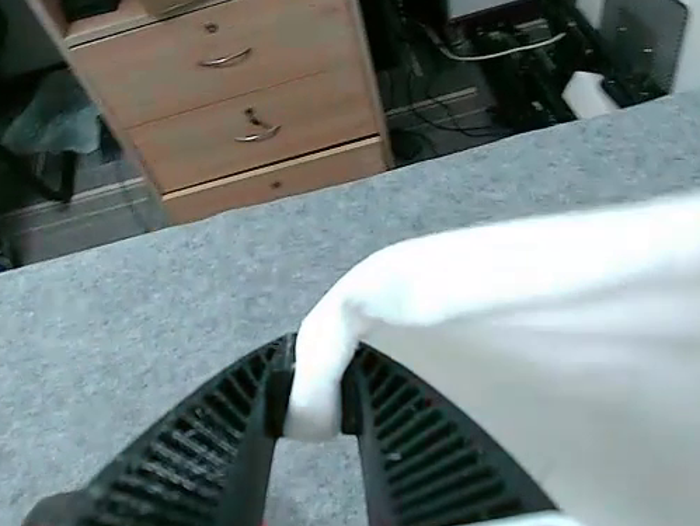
As the crow flies, the surface at 640,7 to the surface at 310,108 is 60.3cm.
When the surface at 39,379 and the surface at 215,443 are compared by camera distance, the farther is the surface at 39,379.
How much farther the surface at 500,89 is than the surface at 310,108 from the camera: 19.4cm.
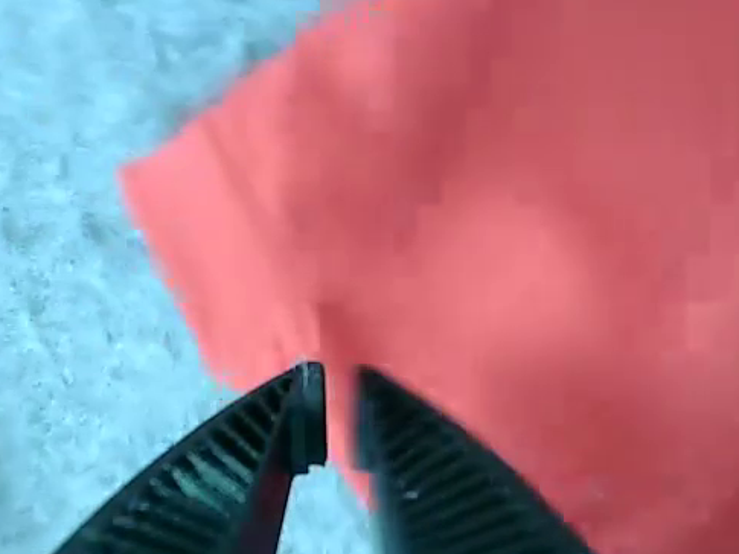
As the crow flies, the surface at 631,399 to the surface at 651,264 is 3.7cm.
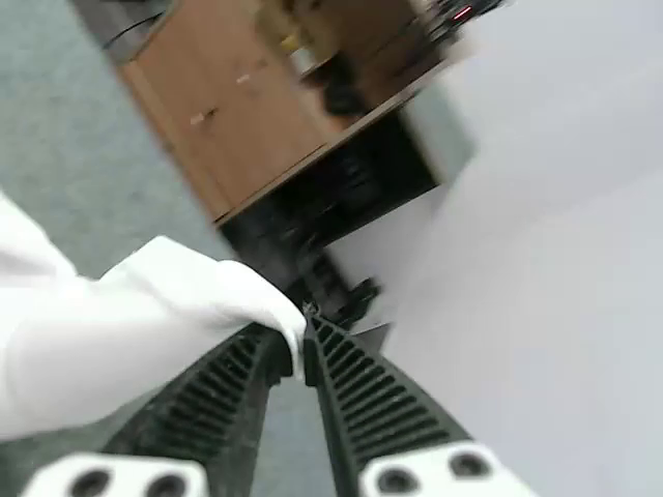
As the crow flies, the surface at 513,426 to the surface at 458,315 is 36.9cm.
